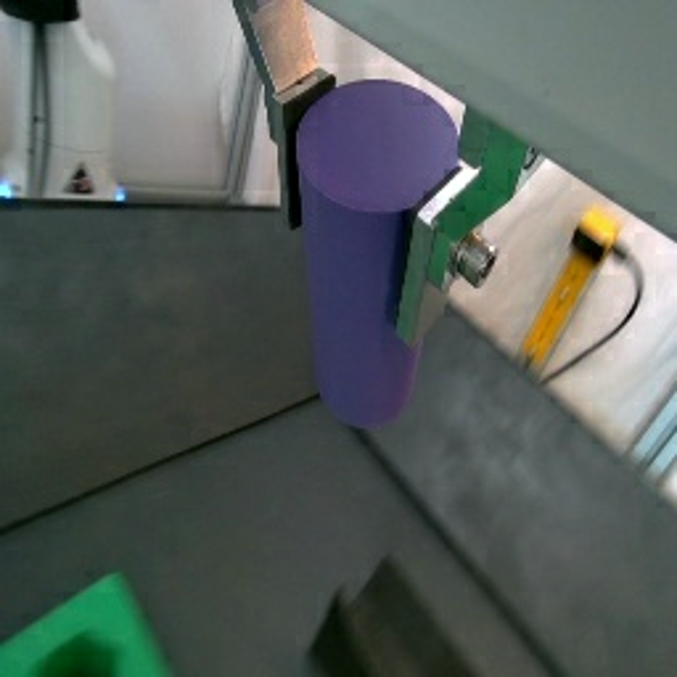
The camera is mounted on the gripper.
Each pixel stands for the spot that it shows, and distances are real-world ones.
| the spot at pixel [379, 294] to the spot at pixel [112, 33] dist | 36.8 inches |
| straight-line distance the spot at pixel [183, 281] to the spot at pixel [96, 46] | 9.6 inches |
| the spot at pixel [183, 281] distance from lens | 18.7 inches |
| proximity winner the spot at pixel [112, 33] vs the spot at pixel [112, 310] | The spot at pixel [112, 310] |
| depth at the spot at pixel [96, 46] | 19.4 inches |
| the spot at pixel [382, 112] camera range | 5.1 inches |
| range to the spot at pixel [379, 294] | 5.1 inches |
